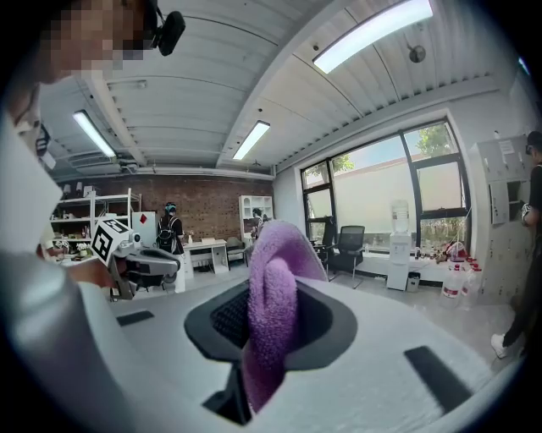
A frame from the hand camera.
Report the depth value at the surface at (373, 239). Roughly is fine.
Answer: 223 cm
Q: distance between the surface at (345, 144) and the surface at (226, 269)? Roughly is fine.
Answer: 398 cm
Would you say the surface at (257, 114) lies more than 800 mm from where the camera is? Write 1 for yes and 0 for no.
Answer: 1
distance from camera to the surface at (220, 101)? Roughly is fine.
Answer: 143 cm
